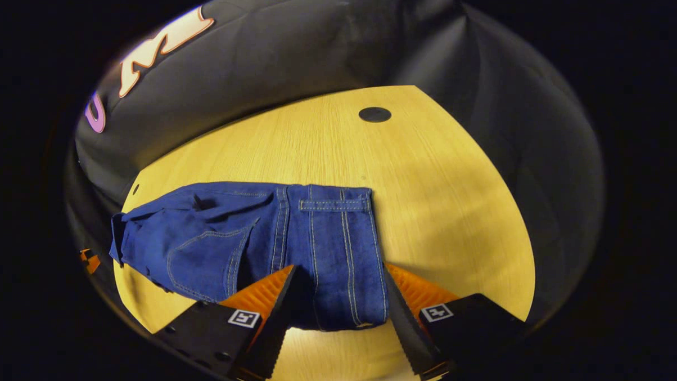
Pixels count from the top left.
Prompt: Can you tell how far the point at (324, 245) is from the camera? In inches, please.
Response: Approximately 6 inches.

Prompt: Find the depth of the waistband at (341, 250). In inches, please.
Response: Approximately 6 inches.

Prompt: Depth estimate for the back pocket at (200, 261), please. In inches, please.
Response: Approximately 5 inches.

